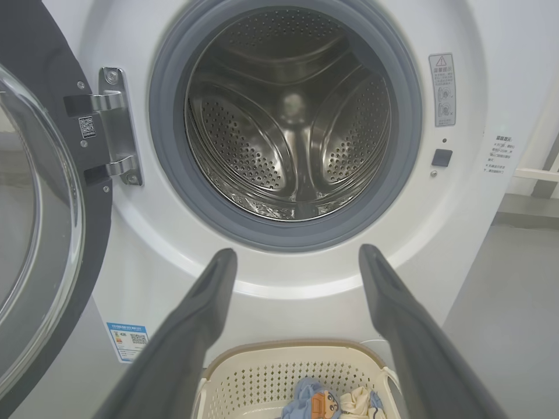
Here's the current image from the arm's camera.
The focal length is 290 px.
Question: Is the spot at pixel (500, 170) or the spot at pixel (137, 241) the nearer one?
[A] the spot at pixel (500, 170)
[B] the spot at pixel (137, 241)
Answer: [A] the spot at pixel (500, 170)

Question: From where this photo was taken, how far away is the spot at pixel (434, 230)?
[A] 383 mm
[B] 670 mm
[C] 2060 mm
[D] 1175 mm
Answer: [A] 383 mm

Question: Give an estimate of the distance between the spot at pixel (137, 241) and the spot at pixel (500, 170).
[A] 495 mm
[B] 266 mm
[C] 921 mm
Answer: [A] 495 mm

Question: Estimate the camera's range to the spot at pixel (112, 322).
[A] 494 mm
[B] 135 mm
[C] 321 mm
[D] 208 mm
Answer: [A] 494 mm

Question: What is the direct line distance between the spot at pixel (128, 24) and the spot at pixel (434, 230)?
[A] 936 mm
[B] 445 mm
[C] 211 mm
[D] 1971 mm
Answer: [B] 445 mm

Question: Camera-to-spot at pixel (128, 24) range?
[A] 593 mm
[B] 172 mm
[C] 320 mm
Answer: [C] 320 mm

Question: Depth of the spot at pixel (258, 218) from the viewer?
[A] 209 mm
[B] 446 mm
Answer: [B] 446 mm

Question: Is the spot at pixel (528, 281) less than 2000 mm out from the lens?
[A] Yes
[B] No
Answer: [A] Yes

